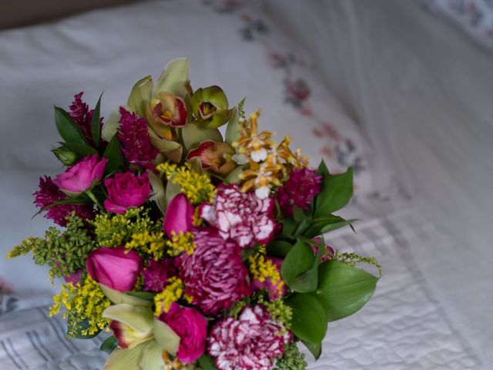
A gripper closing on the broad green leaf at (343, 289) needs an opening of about 5 cm.
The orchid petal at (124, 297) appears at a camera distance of 74 cm.
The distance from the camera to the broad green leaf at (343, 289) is 78 cm.
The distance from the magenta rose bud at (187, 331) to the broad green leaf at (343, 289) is 15 cm.
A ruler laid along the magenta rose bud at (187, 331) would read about 5 cm.
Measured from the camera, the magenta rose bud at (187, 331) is 72 cm away.
